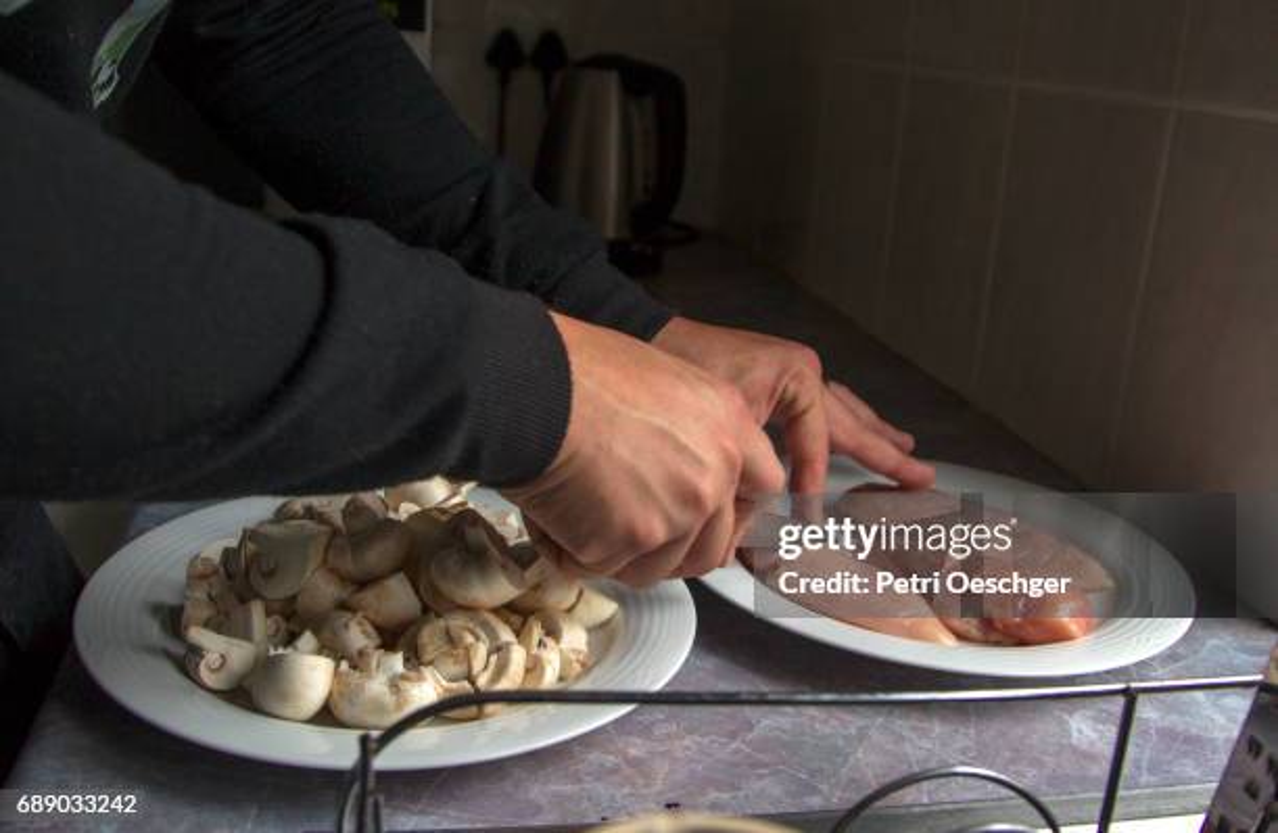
What depth would a depth sensor at the camera report for the sliced white mushroom @ (381, 689)? -> Depth: 0.825 m.
Given the sleeve cuff @ (516, 389) and the pile of mushrooms, return the one closer to the camera. -> Going with the sleeve cuff.
Length of the pile of mushrooms? -> It's about 0.199 m long.
Looking at this picture, how long is the second white plate @ (234, 729)? -> Estimated 0.268 m.
